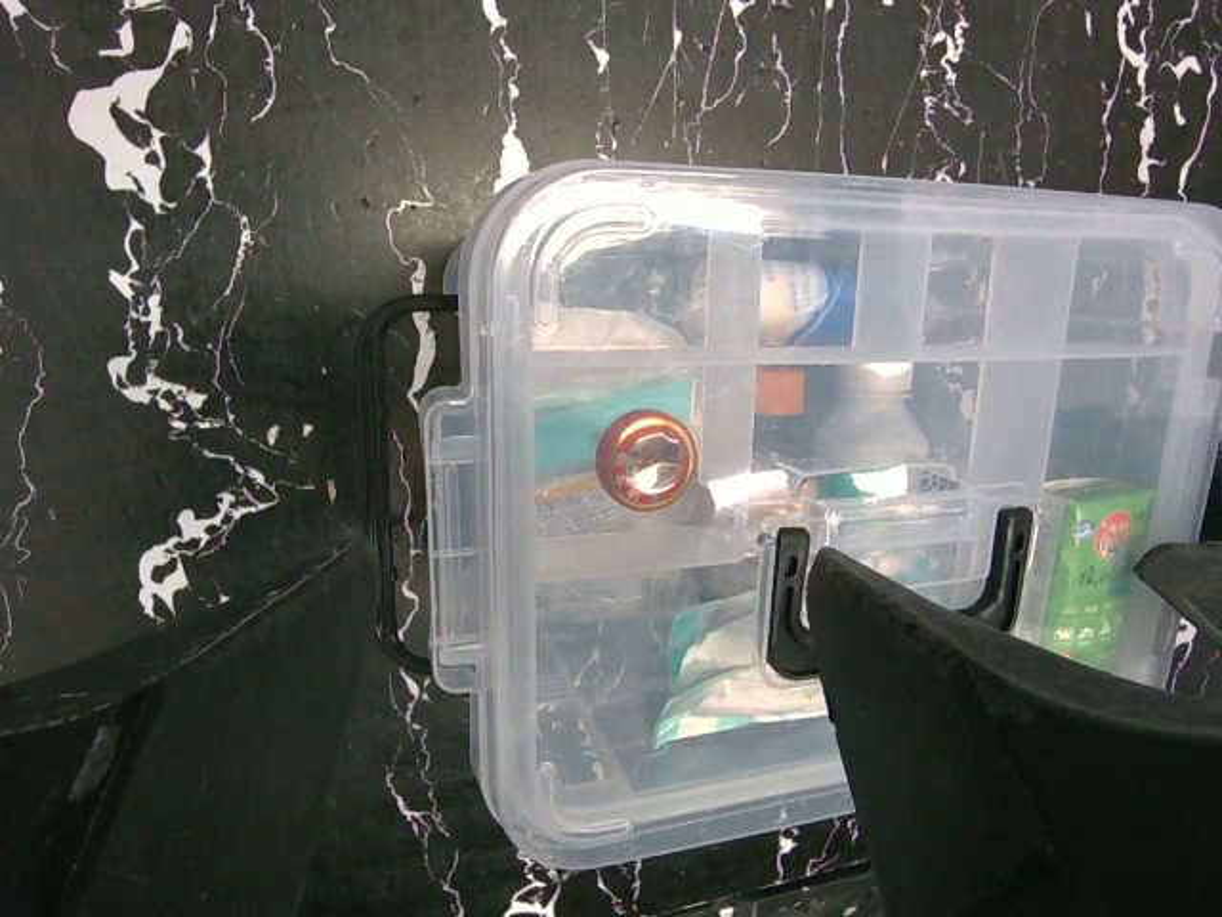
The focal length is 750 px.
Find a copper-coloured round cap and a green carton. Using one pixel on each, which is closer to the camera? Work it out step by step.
Copper-coloured round cap: at (646, 459), depth ≈ 17.7 cm
Green carton: at (1095, 558), depth ≈ 21.7 cm
Comparison: 17.7 < 21.7
Closer: copper-coloured round cap
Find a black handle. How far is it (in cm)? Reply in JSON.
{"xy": [789, 604], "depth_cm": 18.5}
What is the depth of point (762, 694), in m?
0.196
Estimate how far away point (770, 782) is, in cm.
20.2
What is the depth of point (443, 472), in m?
0.170
